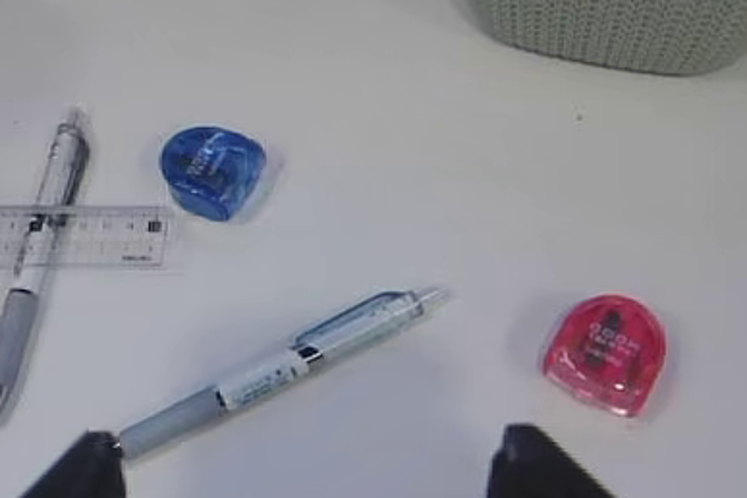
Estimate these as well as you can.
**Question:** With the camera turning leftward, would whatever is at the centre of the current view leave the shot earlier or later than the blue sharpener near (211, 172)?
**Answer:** Earlier.

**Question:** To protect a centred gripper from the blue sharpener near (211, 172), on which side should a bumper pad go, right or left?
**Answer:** Left.

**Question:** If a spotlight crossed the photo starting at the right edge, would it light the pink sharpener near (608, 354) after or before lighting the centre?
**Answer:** Before.

